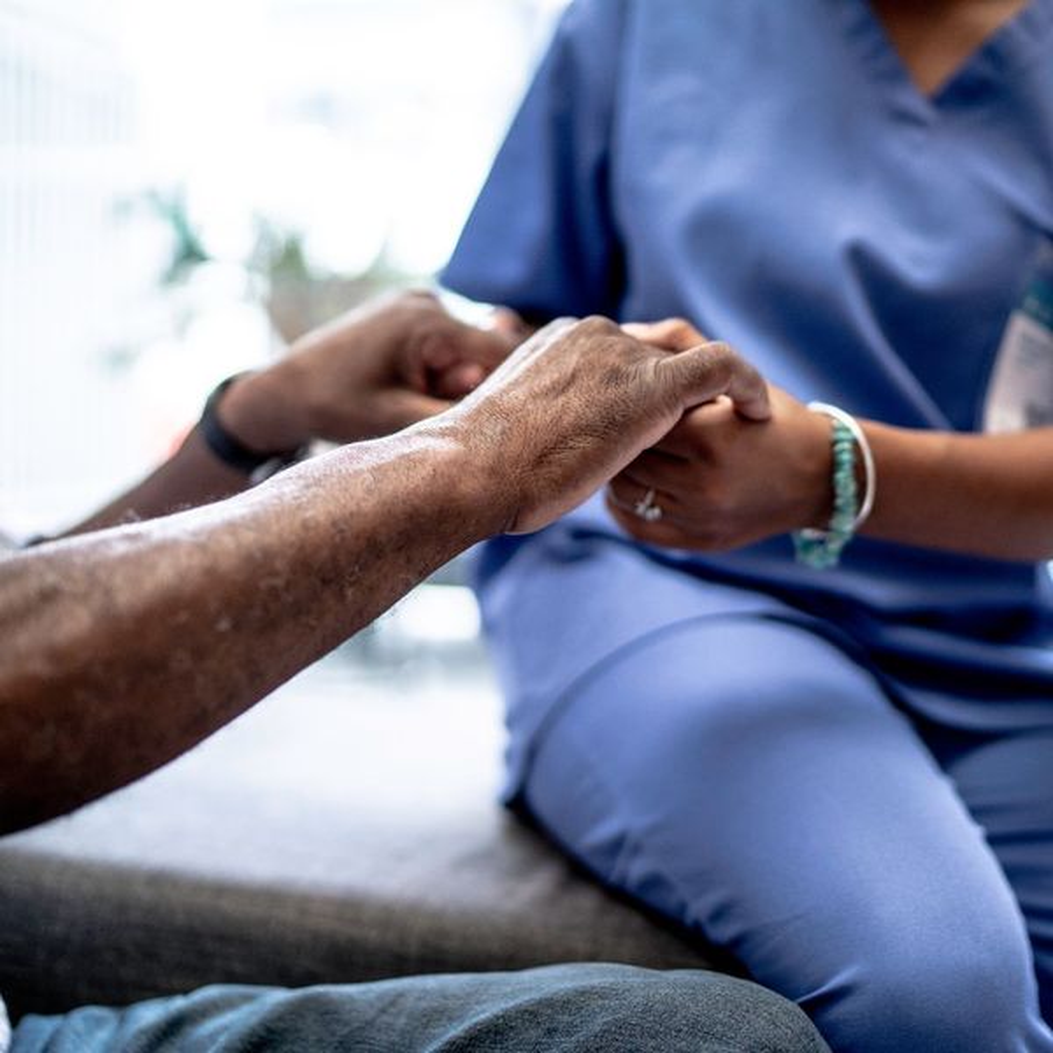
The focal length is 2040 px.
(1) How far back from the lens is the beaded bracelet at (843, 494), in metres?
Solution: 0.983 m or so.
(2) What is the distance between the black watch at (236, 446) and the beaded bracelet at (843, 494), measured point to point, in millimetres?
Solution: Looks like 324 mm.
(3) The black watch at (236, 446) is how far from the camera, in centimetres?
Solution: Looks like 108.4 cm.
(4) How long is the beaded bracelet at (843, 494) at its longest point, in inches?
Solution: Somewhere around 2.9 in.
